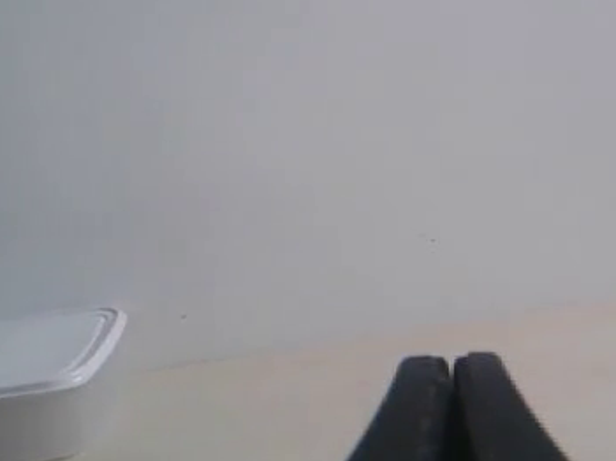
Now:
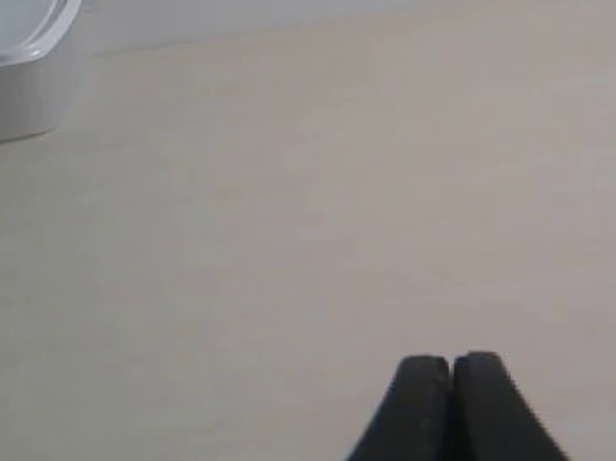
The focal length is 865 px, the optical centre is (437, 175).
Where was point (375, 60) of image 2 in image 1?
hidden
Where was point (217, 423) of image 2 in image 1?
out of view
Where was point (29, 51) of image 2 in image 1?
[72, 377]
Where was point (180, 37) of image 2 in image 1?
[213, 355]
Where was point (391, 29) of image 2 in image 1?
[413, 348]
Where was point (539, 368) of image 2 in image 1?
out of view
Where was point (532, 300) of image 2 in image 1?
out of view
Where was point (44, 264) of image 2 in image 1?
out of view
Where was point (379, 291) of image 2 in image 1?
out of view
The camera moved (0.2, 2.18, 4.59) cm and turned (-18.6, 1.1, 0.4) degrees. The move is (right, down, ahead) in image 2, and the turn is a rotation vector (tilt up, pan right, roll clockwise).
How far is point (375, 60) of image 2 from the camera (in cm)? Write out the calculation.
In image 1: hidden, so can't triangulate
Depth by eye ≈ 63.1 cm
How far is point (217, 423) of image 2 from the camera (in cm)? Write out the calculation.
In image 1: out of view, so can't triangulate
Depth by eye ≈ 35.5 cm
